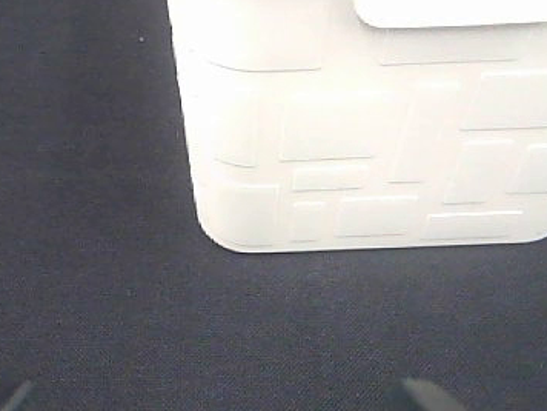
Input: How far off is the surface at (341,33) from whoever took this picture? [centimeters] No need to be exact.
Output: 32 centimeters.
Input: what is distance of the surface at (122,310) to the camera
[centimeters] No need to be exact.
Output: 42 centimeters.
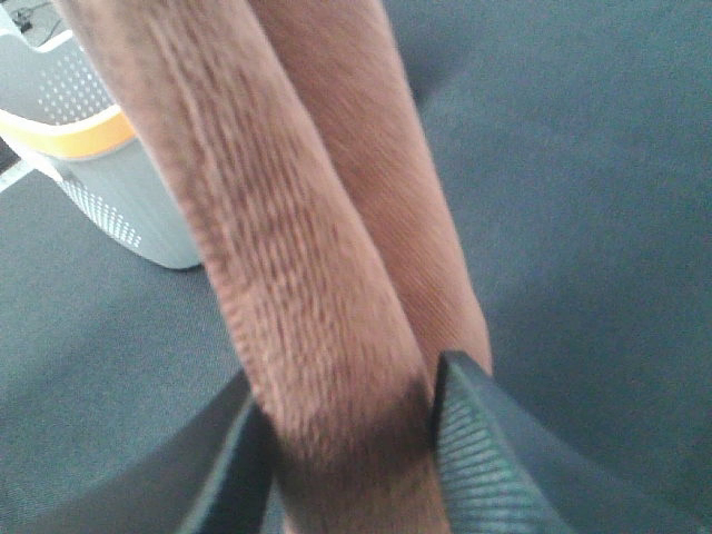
Input: How far off is the surface at (567,17) from whoever took this picture? [centimeters] No need to be exact.
Output: 61 centimeters.
Input: what is distance of the surface at (52,463) to the camera
[centimeters] No need to be exact.
Output: 43 centimeters.
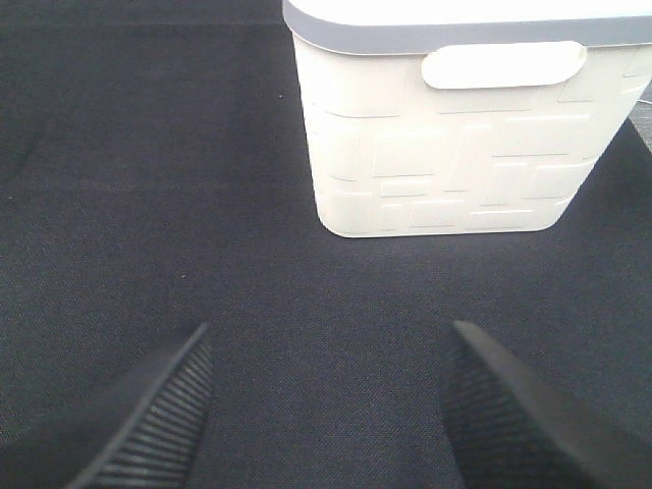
Input: How far off is the surface at (9,336) from whoever took this picture? [centimeters] No need to be exact.
Output: 39 centimeters.
Input: what is distance of the surface at (398,95) to the camera
[centimeters] No need to be exact.
Output: 31 centimeters.
